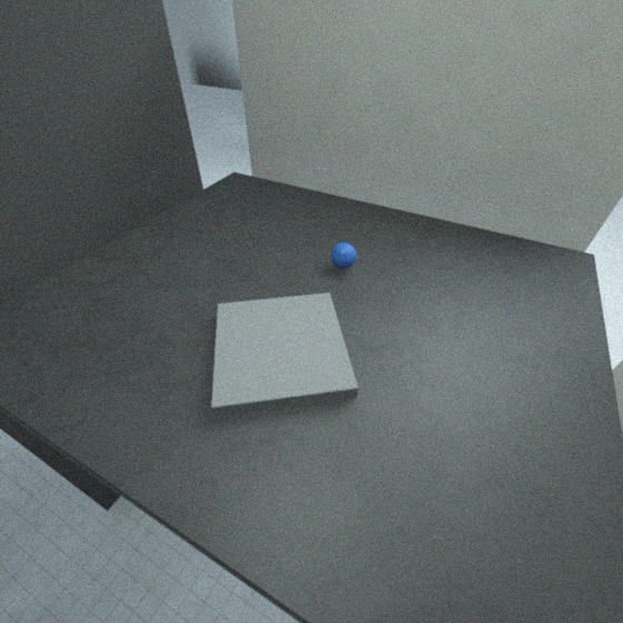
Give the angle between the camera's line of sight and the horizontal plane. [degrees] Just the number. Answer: 44
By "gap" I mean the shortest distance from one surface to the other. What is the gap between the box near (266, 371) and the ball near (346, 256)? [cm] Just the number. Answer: 7.1
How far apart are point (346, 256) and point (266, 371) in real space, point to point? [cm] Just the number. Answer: 22.7
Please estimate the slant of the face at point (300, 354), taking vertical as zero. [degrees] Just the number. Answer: 90
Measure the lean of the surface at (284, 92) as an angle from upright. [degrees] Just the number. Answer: 0
